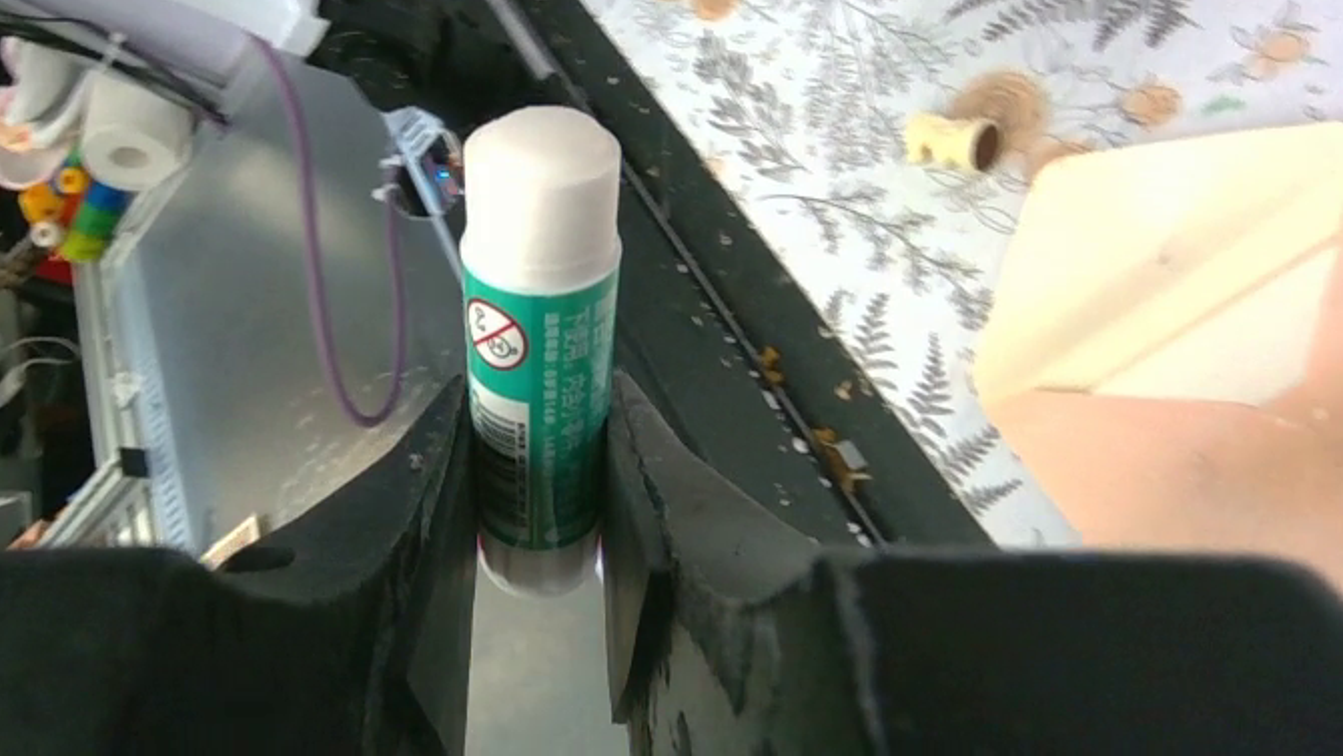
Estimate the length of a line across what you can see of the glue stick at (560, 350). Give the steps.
True size ≈ 1.8 cm
Edge pixels: (470, 350), (610, 350)
Size in pixels = 610 − 470 = 140 px
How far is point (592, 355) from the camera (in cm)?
10.8
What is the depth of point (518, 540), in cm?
12.4
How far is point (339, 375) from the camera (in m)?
0.624
